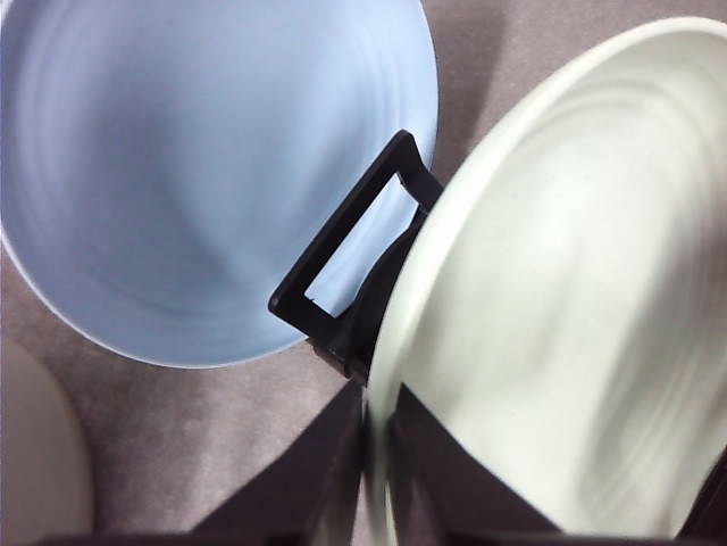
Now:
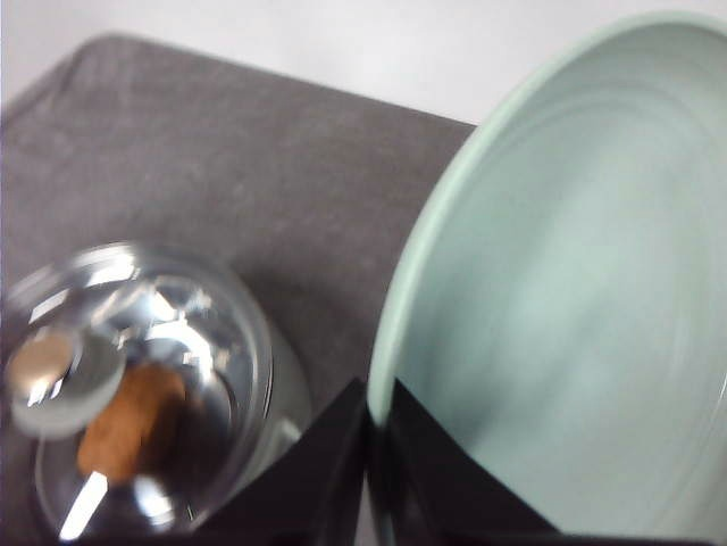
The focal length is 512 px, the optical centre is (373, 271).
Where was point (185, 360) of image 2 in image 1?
out of view
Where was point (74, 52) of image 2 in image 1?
out of view
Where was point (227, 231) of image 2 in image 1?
out of view
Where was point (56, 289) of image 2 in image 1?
out of view
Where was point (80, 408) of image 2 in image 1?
out of view
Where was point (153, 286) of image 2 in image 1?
out of view
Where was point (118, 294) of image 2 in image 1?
out of view
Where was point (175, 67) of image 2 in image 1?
out of view
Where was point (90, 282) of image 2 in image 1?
out of view
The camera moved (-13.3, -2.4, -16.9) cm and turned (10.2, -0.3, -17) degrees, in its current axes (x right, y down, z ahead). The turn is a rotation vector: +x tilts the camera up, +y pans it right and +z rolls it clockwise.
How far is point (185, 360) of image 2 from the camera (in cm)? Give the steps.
In image 1: out of view, so can't triangulate
Depth by eye ≈ 45.0 cm
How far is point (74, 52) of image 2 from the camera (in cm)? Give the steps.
In image 1: out of view, so can't triangulate
Depth by eye ≈ 81.8 cm
